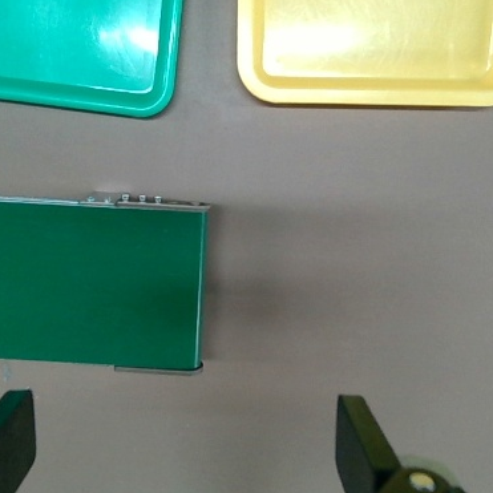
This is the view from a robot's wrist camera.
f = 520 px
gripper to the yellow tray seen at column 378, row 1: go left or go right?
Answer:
right
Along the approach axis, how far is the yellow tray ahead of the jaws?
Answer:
33.8 centimetres
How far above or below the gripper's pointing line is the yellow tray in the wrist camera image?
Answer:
up by 22.5 centimetres
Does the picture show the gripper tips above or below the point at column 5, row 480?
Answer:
above
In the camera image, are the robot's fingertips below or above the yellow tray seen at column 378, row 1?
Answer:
below
